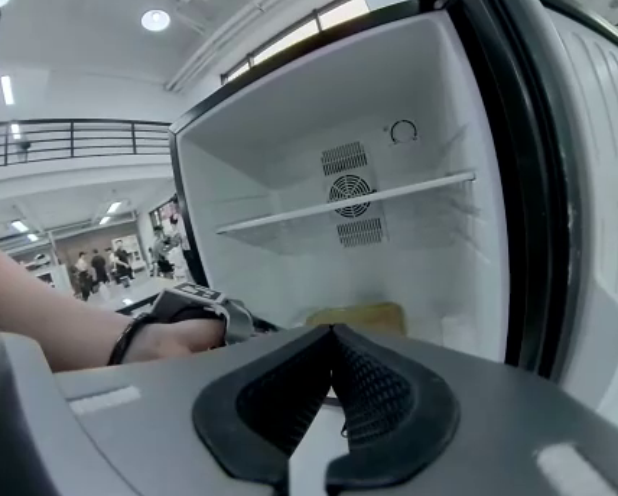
Question: Please report the distance between the lens and the surface at x=277, y=68. Measure in mm. Number only.
Answer: 189

Question: Please report the distance between the lens and the surface at x=293, y=204. Measure in mm. Number only.
Answer: 461

Question: Please report the distance between the lens and the surface at x=328, y=182. Measure in mm. Number only.
Answer: 413

Question: Please report the distance between the lens and the surface at x=231, y=140. Measure in mm. Number only.
Answer: 329

